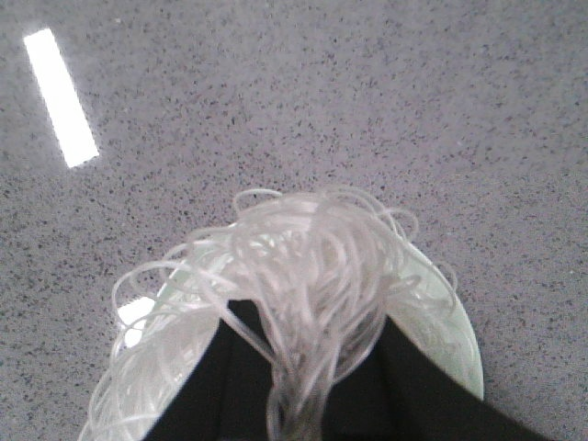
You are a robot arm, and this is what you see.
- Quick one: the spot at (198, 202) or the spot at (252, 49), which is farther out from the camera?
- the spot at (252, 49)
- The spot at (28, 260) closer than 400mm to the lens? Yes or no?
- yes
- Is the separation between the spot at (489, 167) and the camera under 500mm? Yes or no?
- yes
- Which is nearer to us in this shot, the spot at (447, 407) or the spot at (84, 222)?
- the spot at (447, 407)
